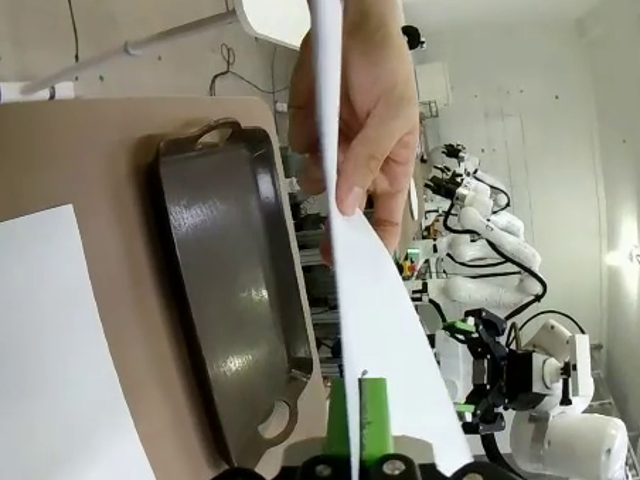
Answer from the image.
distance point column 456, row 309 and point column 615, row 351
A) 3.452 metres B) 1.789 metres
A
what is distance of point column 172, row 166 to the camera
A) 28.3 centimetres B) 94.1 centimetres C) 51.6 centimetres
C
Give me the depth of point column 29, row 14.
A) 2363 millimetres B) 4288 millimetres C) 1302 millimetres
C
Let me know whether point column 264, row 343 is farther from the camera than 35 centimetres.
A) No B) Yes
B
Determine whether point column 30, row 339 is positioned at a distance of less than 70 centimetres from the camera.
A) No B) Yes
B
